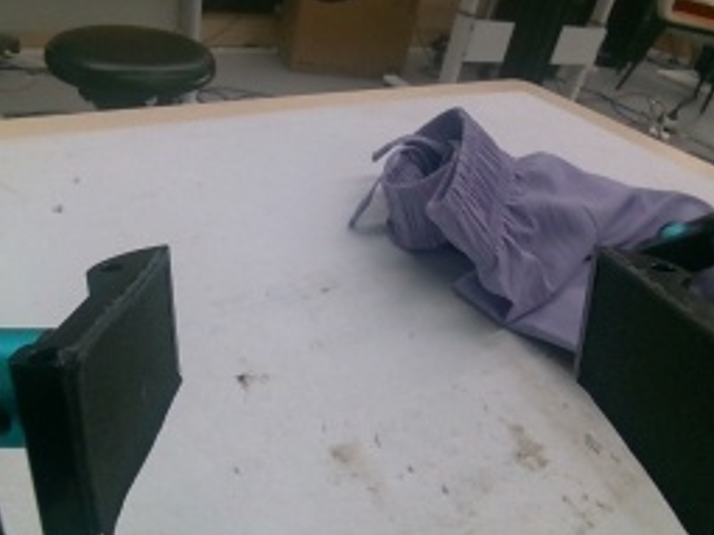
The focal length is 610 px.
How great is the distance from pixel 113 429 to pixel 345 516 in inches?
5.64

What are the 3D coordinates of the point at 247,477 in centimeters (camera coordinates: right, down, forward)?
(-3.8, 7.3, 20.7)

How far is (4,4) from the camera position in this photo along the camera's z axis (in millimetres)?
1534

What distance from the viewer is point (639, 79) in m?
3.451

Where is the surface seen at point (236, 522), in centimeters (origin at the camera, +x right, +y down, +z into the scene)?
(-3.9, 8.2, 19.2)

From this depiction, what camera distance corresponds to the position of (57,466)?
0.068 m

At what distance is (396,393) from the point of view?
25.5 centimetres

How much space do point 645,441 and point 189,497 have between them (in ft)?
0.499

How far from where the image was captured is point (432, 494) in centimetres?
21.7

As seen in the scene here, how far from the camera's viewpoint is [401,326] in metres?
0.293

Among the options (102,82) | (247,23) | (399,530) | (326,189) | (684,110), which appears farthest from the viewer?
(684,110)

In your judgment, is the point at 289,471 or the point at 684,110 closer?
the point at 289,471

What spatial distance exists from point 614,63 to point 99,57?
10.078 ft

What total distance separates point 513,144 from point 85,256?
0.374 meters

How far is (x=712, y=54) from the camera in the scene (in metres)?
3.393

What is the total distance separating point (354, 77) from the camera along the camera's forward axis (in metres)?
2.697

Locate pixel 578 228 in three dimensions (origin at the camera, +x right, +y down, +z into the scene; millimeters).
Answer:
(120, -21, 337)

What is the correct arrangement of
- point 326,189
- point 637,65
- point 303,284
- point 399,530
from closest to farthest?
1. point 399,530
2. point 303,284
3. point 326,189
4. point 637,65

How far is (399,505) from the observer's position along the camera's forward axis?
0.210m

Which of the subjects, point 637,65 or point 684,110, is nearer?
point 684,110

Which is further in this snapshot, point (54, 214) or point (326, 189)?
point (326, 189)

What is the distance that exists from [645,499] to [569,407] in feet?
0.155

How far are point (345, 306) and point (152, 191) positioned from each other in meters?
0.141
